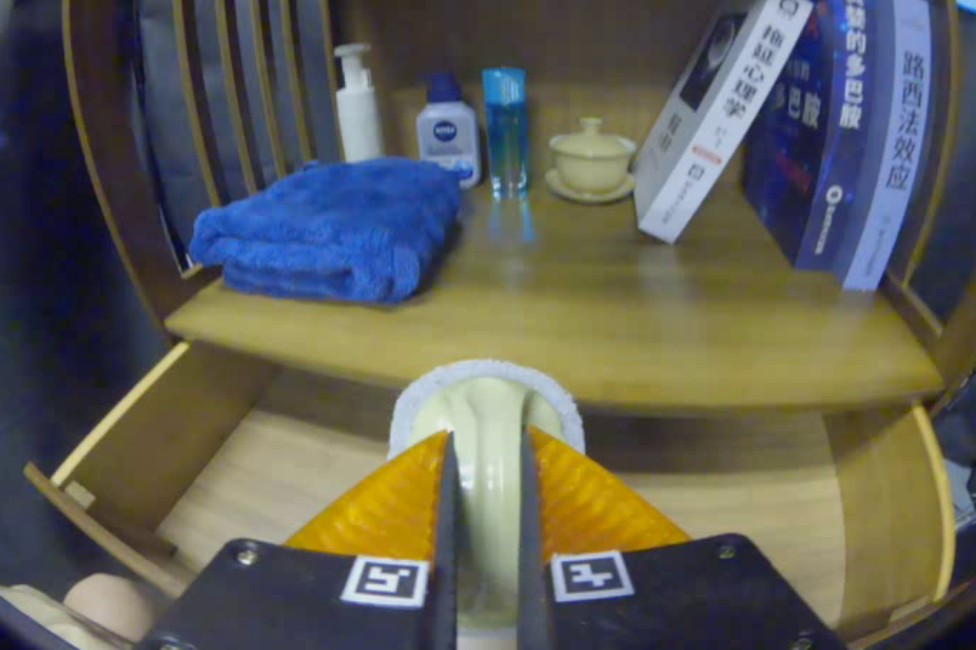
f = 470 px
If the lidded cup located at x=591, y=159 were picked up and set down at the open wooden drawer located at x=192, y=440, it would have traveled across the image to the left.
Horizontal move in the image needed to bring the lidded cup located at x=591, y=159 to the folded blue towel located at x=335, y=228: left.
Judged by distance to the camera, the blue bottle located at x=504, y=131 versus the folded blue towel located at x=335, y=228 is farther.
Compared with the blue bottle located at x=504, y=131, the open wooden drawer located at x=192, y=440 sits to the left in the photo.
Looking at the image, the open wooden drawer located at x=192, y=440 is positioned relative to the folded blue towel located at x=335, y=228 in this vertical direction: down.
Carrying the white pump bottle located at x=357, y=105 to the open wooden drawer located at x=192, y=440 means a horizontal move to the left in the frame.
